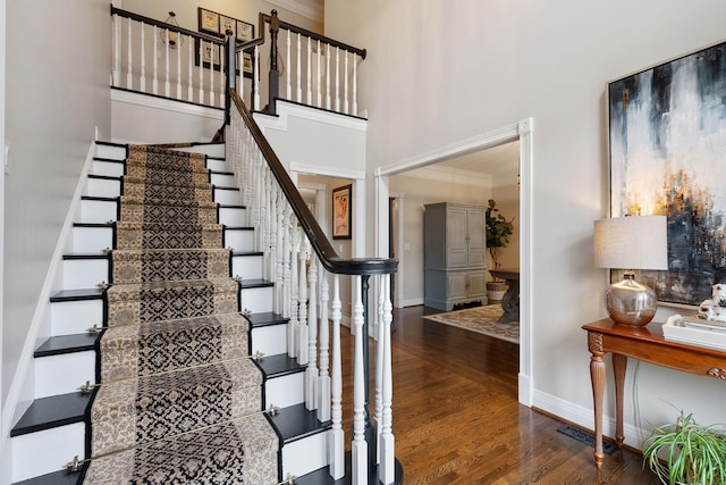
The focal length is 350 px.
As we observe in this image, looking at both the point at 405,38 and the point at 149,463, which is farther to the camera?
the point at 405,38

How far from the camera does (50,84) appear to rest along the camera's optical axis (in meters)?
1.67

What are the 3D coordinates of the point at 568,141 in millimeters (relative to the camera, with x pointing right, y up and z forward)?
(1381, 677, 2348)

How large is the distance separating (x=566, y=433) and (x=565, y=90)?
2229 millimetres

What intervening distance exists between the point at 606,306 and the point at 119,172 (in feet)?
11.5

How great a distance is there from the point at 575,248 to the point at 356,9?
407 centimetres

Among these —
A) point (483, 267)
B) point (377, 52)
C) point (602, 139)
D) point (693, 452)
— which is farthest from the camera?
point (483, 267)

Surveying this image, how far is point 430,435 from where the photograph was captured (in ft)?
7.07

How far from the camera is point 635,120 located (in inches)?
79.1

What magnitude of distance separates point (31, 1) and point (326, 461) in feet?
7.41

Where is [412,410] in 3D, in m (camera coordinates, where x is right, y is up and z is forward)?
(0.35, -1.18, 2.47)

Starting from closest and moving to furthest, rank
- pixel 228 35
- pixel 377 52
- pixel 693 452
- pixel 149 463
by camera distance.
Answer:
pixel 149 463, pixel 693 452, pixel 228 35, pixel 377 52

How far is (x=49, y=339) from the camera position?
157 cm

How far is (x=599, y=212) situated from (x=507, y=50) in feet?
4.75

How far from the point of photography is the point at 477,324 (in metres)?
5.00

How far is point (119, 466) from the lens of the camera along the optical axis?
4.05 feet

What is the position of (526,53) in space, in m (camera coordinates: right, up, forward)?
(1.21, 1.39, 2.58)

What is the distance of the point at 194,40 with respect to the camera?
4.84m

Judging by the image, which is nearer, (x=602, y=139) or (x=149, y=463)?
(x=149, y=463)

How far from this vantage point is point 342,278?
539cm

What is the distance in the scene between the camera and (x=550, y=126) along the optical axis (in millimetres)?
2451

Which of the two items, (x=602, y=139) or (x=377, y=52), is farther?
(x=377, y=52)

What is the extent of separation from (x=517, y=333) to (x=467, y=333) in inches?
24.3
